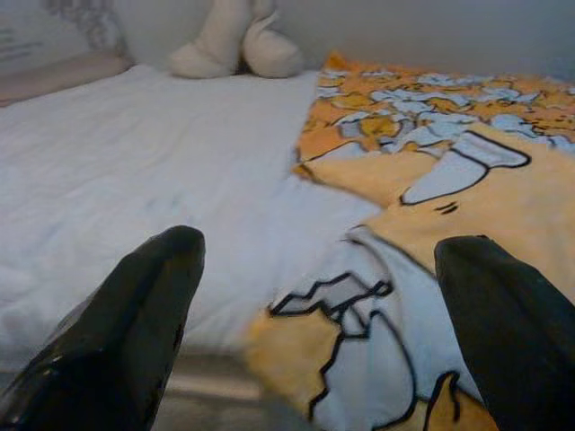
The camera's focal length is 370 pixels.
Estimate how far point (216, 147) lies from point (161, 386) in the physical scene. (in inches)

About 25.4 inches, straight-line.

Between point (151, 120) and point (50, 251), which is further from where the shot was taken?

Point (151, 120) is further away.

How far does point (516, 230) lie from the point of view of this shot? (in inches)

About 14.1 inches from the camera.

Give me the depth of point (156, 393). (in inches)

It's about 2.8 inches away.

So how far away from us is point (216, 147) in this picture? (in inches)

It's about 27.0 inches away.

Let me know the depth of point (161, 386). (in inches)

That's 2.9 inches.

